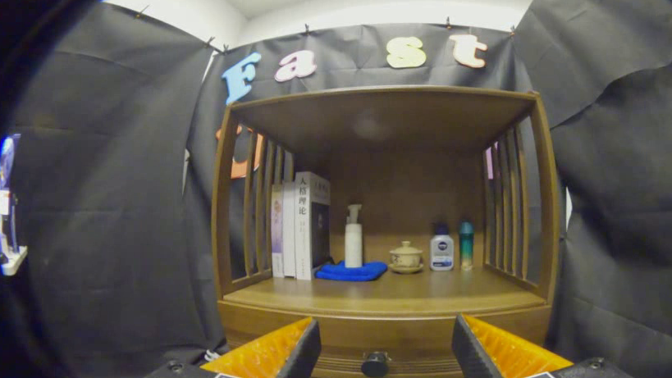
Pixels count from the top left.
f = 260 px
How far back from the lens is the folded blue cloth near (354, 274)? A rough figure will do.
0.54 meters.
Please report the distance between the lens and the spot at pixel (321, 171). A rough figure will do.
0.75 meters.
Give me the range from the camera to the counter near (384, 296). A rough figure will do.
0.41 meters.
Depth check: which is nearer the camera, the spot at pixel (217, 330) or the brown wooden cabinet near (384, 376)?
The brown wooden cabinet near (384, 376).
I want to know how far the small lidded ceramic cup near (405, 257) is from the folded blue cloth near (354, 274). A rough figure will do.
0.13 meters.
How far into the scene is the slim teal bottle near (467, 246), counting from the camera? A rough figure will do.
0.59 meters.
